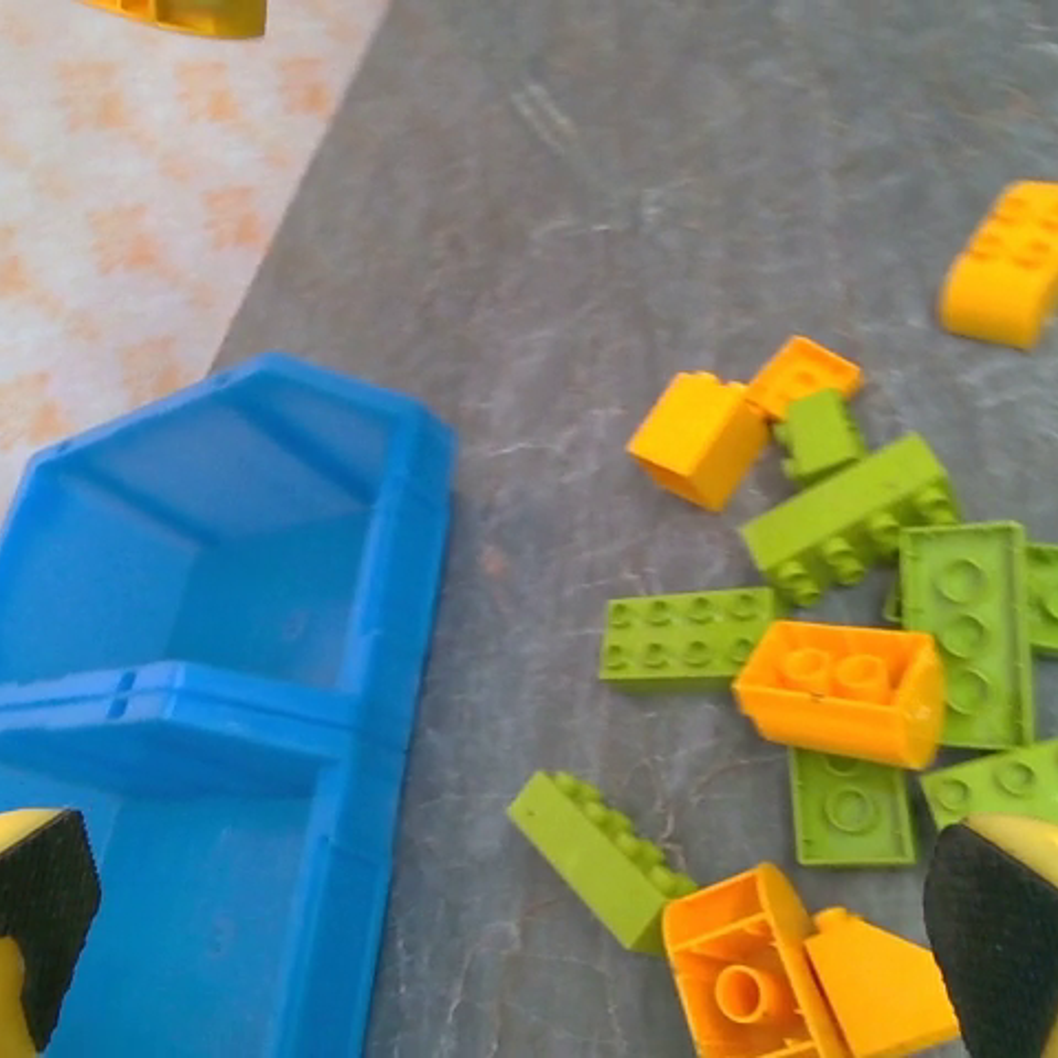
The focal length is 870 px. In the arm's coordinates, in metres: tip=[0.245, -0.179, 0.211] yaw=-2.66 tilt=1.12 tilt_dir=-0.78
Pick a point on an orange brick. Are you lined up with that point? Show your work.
Orange brick: at (832, 688)
Spot straight below the gripper: (893, 985)
Gap right in the image ≈ 0.002 m
Gap up in the image ≈ 0.076 m
Image right, in the arm's axes = (cos(yaw), sin(yaw)) = (cos(-2.66), sin(-2.66)) = (-0.886, -0.463)
Image up, in the arm's axes = (-sin(yaw), cos(yaw)) = (0.463, -0.886)
Move = gap right * image right + gap up * image up = 0.002 * (-0.886, -0.463) + 0.076 * (0.463, -0.886) = (0.033, -0.068) m
Target = tip + move = (0.245, -0.179) + (0.033, -0.068) = (0.278, -0.247) m
Distance to move = sqrt(0.033^2 + (-0.068)^2) = 0.076 m
Lined up (within 0.02 m)? 0.076 >= 0.02, so no
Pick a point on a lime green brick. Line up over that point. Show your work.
Lime green brick: at (851, 814)
Spot straight below the gripper: (893, 985)
Gap right in the image ≈ -0.006 m
Gap up in the image ≈ 0.047 m
Image right, in the arm's axes = (cos(yaw), sin(yaw)) = (cos(-2.66), sin(-2.66)) = (-0.886, -0.463)
Image up, in the arm's axes = (-sin(yaw), cos(yaw)) = (0.463, -0.886)
Move = gap right * image right + gap up * image up = -0.006 * (-0.886, -0.463) + 0.047 * (0.463, -0.886) = (0.027, -0.039) m
Target = tip + move = (0.245, -0.179) + (0.027, -0.039) = (0.272, -0.218) m
Distance to move = sqrt(0.027^2 + (-0.039)^2) = 0.047 m
Lined up before the move (within 0.02 m)? 0.047 >= 0.02, so no
